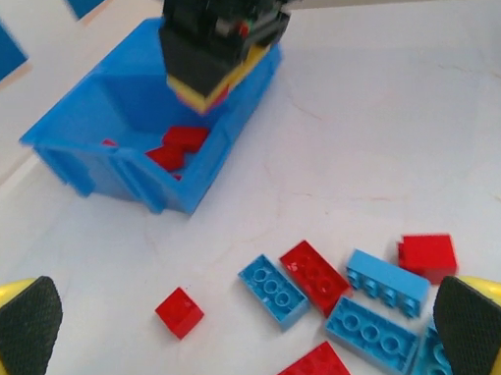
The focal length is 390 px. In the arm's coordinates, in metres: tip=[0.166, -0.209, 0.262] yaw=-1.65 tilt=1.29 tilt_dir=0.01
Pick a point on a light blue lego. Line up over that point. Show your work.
Light blue lego: at (399, 287)
Going straight down, the gripper lands: below the picture
Error right in the picture: about 0.059 m
Error up in the picture: about 0.108 m
Picture right, in the arm's axes = (cos(yaw), sin(yaw)) = (cos(-1.65), sin(-1.65)) = (-0.079, -0.997)
Picture up, in the arm's axes = (-sin(yaw), cos(yaw)) = (0.997, -0.079)
Move = error right * picture right + error up * picture up = 0.059 * (-0.079, -0.997) + 0.108 * (0.997, -0.079) = (0.103, -0.067) m
New position = tip + move = (0.166, -0.209) + (0.103, -0.067) = (0.269, -0.276) m
Length of the move = sqrt(0.103^2 + (-0.067)^2) = 0.123 m
Lined up before the move (within 0.02 m)? 0.123 >= 0.02, so no
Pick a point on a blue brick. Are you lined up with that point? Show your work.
Blue brick: at (270, 286)
Going straight down, the gripper lands: below the picture
Error right in the picture: about -0.048 m
Error up in the picture: about 0.133 m
Picture right, in the arm's axes = (cos(yaw), sin(yaw)) = (cos(-1.65), sin(-1.65)) = (-0.079, -0.997)
Picture up, in the arm's axes = (-sin(yaw), cos(yaw)) = (0.997, -0.079)
Move = error right * picture right + error up * picture up = -0.048 * (-0.079, -0.997) + 0.133 * (0.997, -0.079) = (0.136, 0.037) m
New position = tip + move = (0.166, -0.209) + (0.136, 0.037) = (0.302, -0.172) m
Length of the move = sqrt(0.136^2 + 0.037^2) = 0.141 m
Lined up (within 0.02 m)? 0.141 >= 0.02, so no
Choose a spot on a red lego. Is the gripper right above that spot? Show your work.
Red lego: at (307, 267)
Going straight down, the gripper lands: below the picture
Error right in the picture: about -0.011 m
Error up in the picture: about 0.144 m
Picture right, in the arm's axes = (cos(yaw), sin(yaw)) = (cos(-1.65), sin(-1.65)) = (-0.079, -0.997)
Picture up, in the arm's axes = (-sin(yaw), cos(yaw)) = (0.997, -0.079)
Move = error right * picture right + error up * picture up = -0.011 * (-0.079, -0.997) + 0.144 * (0.997, -0.079) = (0.144, 0.000) m
New position = tip + move = (0.166, -0.209) + (0.144, 0.000) = (0.310, -0.209) m
Length of the move = sqrt(0.144^2 + 0.000^2) = 0.144 m
Lined up (within 0.02 m)? 0.144 >= 0.02, so no
